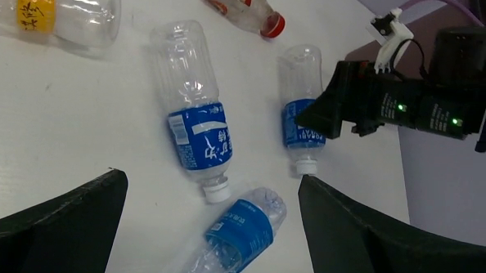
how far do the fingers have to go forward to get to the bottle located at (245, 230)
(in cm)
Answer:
7.6
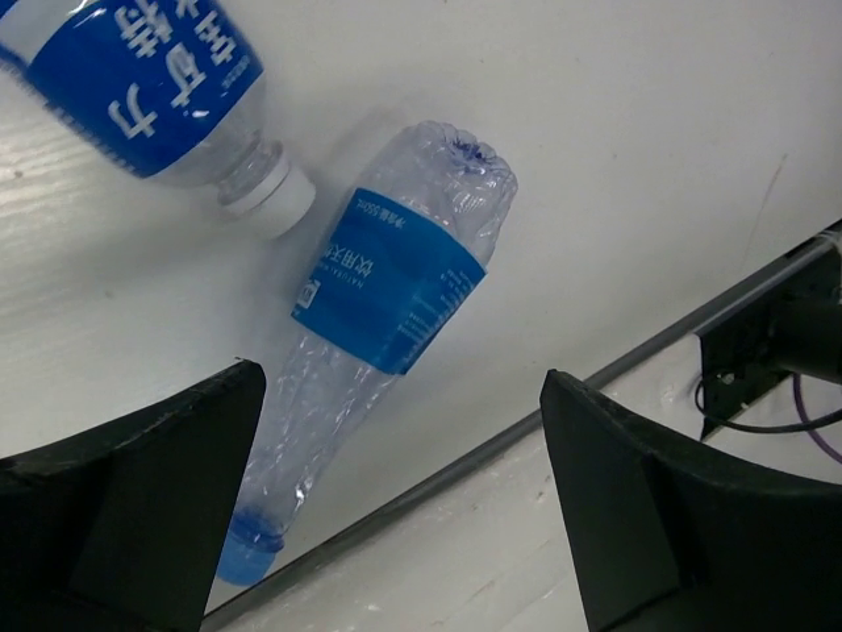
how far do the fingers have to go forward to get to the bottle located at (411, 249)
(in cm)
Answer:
7.2
